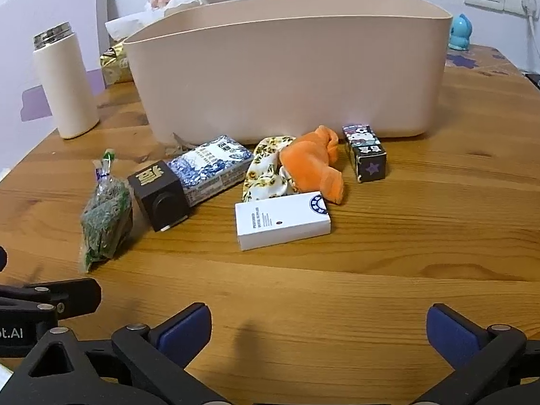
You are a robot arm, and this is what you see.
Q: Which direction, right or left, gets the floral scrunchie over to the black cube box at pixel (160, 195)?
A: left
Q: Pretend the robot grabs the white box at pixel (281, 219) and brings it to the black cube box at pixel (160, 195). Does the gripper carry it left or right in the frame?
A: left
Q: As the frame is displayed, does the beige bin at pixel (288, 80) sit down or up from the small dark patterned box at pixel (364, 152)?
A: up
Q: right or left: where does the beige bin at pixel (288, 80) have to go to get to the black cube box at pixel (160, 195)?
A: left
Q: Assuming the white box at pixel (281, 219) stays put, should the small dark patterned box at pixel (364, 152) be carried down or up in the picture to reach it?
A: down
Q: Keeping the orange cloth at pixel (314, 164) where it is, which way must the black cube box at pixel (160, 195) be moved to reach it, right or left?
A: right
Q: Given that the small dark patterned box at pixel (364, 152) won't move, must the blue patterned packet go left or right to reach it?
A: right
